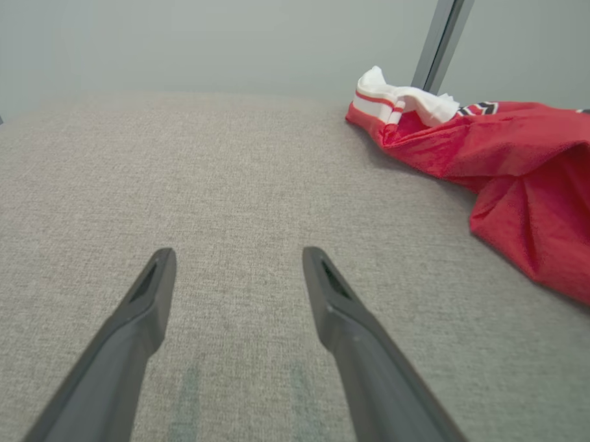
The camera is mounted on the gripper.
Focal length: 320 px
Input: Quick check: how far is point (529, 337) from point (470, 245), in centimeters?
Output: 5.9 centimeters
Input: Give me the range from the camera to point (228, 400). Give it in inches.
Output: 5.1 inches
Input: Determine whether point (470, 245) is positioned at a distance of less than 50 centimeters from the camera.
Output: yes
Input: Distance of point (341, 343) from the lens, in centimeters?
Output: 7.6 centimeters
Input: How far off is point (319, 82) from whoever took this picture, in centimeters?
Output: 69.2 centimeters
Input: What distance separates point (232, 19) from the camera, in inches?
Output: 23.7 inches
